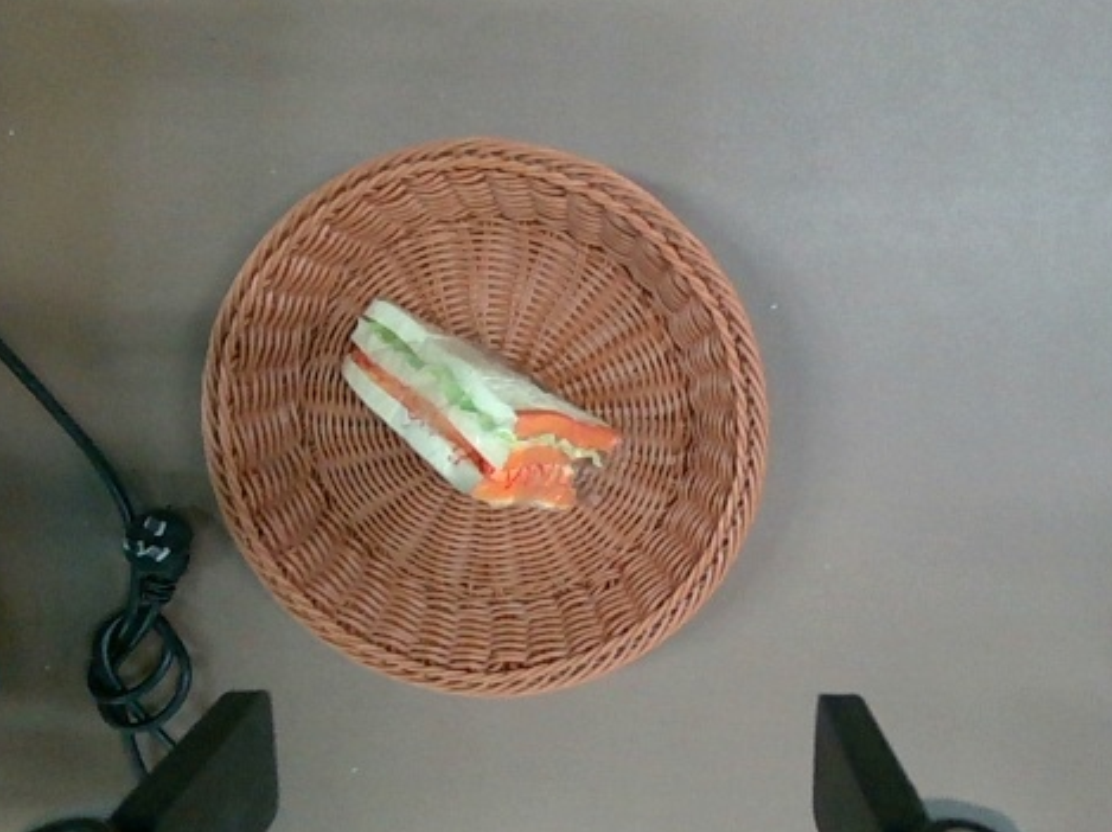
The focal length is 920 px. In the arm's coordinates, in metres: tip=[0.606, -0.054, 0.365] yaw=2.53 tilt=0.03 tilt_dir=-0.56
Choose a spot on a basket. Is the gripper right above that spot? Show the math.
Basket: at (283, 520)
Spot straight below the gripper: (615, 401)
Offset right in the picture ≈ -0.181 m
Offset up in the picture ≈ -0.060 m
Picture right, in the arm's axes = (cos(yaw), sin(yaw)) = (cos(2.53), sin(2.53)) = (-0.819, 0.574)
Picture up, in the arm's axes = (-sin(yaw), cos(yaw)) = (-0.574, -0.819)
Move = offset right × picture right + offset up × picture up = -0.181 × (-0.819, 0.574) + (-0.060) × (-0.574, -0.819) = (0.183, -0.055) m
New position = tip + move = (0.606, -0.054) + (0.183, -0.055) = (0.789, -0.109) m
Length of the move = √(0.183² + (-0.055)²) = 0.191 m
Lined up (within 0.02 m)? 0.191 ≥ 0.02, so no
